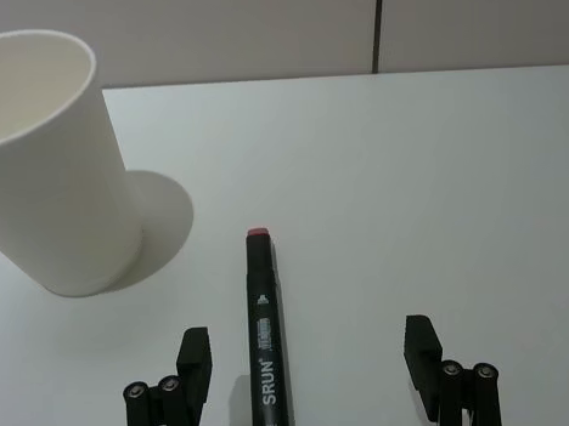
> The pen holder at x=27, y=166 or pixel x=396, y=222, farther from camera?
(a) pixel x=396, y=222 (b) the pen holder at x=27, y=166
(a) pixel x=396, y=222
> Work out how far the table at x=518, y=209 is from the pen holder at x=27, y=166.
(a) 0.170 meters (b) 0.238 meters
(b) 0.238 meters
> Tell me the distance from the camera to pixel x=471, y=390.
(a) 0.141 meters (b) 0.522 meters (c) 0.271 meters (d) 0.073 meters
(a) 0.141 meters
